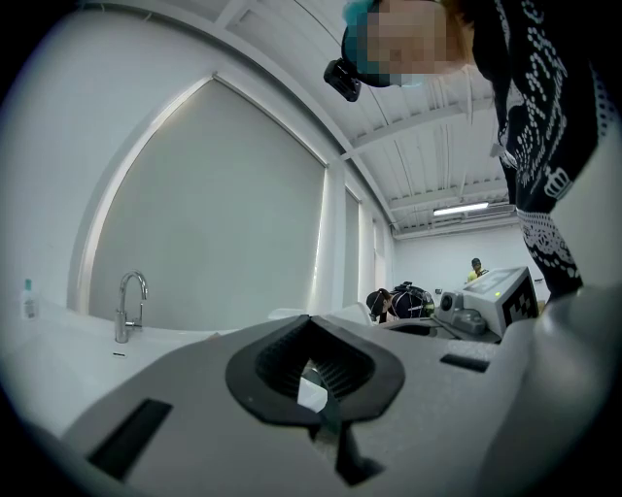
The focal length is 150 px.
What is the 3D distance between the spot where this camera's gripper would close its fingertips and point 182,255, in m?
0.84

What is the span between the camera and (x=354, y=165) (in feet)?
6.99

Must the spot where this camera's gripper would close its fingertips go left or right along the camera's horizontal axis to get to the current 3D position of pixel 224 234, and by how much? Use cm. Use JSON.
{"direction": "left", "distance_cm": 52.2}

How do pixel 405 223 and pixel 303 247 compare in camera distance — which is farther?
pixel 405 223

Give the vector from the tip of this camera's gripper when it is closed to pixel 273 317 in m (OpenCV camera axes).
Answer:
(-0.096, 0.125, 0.230)

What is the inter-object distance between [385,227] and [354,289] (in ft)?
6.25

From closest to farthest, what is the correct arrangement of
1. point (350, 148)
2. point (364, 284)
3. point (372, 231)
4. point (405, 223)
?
point (350, 148) < point (364, 284) < point (372, 231) < point (405, 223)

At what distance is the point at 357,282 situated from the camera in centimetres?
215.4

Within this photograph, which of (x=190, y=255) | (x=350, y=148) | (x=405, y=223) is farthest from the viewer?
(x=405, y=223)

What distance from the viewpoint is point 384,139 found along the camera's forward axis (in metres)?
1.41

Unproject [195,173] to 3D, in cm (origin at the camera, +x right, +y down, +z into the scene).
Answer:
(-66.8, -43.8, 68.2)

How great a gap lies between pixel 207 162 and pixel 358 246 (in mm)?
2190

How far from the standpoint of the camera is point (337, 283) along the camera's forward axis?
1.38m

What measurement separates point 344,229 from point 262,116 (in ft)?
4.72

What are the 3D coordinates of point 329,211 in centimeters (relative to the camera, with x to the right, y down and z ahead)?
(23.5, -40.0, 158.4)

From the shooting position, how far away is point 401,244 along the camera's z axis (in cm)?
360.5

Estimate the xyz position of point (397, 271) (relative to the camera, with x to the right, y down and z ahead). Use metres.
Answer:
(2.355, 0.645, 3.479)

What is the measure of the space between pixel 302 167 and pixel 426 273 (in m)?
3.74

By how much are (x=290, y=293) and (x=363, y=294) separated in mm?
1450

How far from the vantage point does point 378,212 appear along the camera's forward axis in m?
2.88

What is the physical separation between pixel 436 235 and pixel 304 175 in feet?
12.02

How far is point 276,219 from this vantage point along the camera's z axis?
3.728ft

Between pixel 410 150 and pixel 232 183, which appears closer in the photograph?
pixel 232 183

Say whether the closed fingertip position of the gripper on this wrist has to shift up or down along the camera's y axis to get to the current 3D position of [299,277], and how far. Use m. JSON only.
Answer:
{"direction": "down", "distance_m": 0.215}

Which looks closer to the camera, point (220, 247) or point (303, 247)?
point (220, 247)

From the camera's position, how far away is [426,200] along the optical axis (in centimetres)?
240.1

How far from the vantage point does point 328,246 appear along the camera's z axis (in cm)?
146.7
